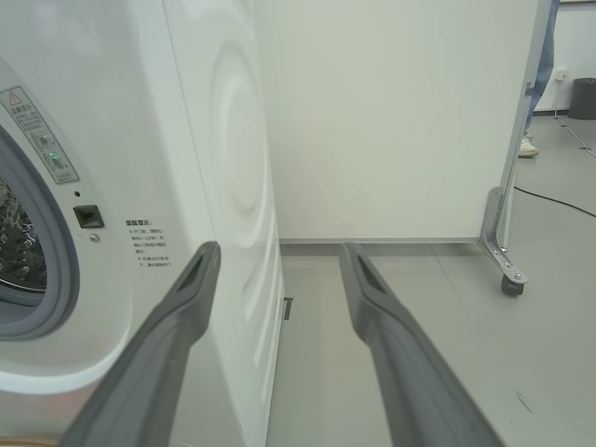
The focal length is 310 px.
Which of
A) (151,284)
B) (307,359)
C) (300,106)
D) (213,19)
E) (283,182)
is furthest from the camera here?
(283,182)

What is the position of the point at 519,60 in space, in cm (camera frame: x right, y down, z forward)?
(47.5, -34.9, 67.9)

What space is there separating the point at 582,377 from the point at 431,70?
666 mm

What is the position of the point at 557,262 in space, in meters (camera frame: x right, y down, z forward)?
(0.709, 0.108, 0.882)

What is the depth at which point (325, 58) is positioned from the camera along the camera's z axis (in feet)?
2.256

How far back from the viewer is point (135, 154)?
0.637 feet

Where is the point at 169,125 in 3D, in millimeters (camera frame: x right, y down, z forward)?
(-86, -66, 199)

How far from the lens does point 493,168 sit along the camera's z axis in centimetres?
79.9

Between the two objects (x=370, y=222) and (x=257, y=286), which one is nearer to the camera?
(x=257, y=286)

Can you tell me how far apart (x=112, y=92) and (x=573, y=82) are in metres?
3.286

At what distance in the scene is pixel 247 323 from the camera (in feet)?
1.280

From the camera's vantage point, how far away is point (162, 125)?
0.622 feet

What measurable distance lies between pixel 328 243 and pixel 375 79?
512mm

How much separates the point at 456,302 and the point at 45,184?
0.830 metres

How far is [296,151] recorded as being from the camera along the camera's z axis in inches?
31.28

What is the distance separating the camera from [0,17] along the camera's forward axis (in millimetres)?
155

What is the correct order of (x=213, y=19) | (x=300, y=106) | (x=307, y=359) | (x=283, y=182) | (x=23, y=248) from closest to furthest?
1. (x=213, y=19)
2. (x=23, y=248)
3. (x=307, y=359)
4. (x=300, y=106)
5. (x=283, y=182)

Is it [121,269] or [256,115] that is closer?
[121,269]

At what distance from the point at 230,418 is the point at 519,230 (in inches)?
42.53

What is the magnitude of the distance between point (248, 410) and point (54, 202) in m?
0.324

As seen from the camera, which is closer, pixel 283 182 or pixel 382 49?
pixel 382 49

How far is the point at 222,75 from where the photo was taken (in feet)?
1.020

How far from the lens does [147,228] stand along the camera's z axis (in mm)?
220
